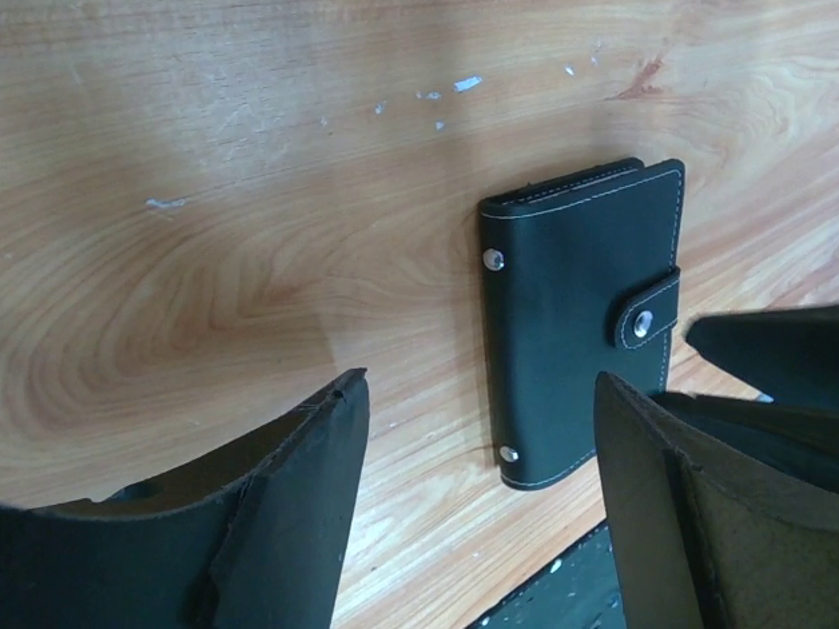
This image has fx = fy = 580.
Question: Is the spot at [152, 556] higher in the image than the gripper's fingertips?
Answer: No.

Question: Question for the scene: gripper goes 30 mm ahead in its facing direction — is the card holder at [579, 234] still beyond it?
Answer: Yes.

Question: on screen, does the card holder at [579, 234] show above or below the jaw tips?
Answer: Above.

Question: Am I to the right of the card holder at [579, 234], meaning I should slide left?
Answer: No.

